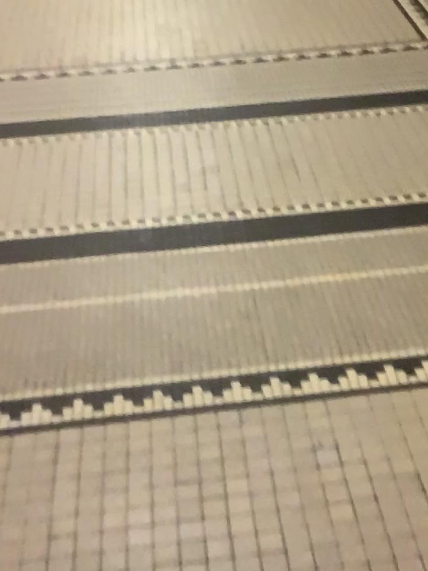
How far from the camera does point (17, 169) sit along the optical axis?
2.79 meters

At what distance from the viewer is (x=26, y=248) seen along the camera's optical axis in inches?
95.8

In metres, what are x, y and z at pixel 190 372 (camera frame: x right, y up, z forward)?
(-0.05, -0.18, 1.99)

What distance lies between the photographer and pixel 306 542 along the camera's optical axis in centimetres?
162

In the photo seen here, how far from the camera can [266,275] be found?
227 cm

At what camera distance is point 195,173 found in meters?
2.69

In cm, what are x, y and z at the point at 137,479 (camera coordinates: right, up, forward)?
(-14, -35, 176)

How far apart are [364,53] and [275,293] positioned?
4.98 ft

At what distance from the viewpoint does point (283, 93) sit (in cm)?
312

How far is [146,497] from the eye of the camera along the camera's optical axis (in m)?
1.73

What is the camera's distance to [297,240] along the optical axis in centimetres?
238

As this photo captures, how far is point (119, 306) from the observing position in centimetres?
221

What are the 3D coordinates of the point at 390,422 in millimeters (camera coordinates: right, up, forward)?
(340, -262, 1839)
